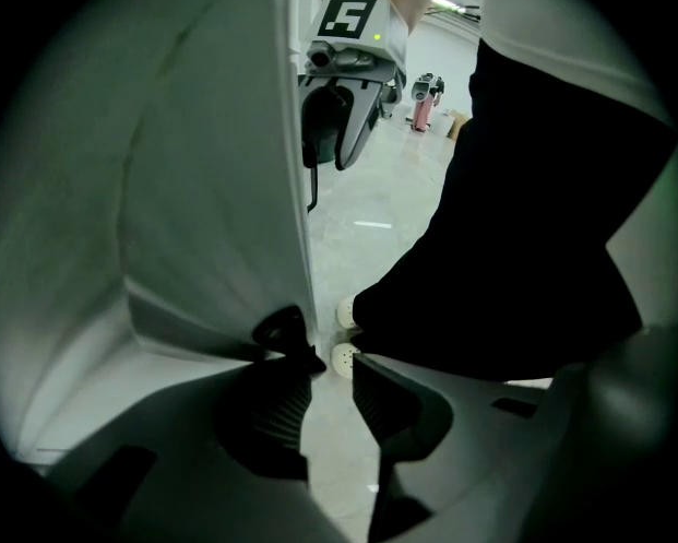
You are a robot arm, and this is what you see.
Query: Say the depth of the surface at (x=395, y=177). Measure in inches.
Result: Approximately 50.3 in.
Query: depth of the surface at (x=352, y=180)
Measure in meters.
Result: Estimated at 1.174 m.
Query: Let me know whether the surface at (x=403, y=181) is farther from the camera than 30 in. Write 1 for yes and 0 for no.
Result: 1
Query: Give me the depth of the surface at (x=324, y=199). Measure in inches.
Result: 40.4 in or so.
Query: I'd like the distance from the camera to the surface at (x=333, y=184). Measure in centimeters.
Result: Maybe 113.0 cm.
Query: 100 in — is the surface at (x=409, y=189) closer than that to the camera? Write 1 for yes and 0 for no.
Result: 1
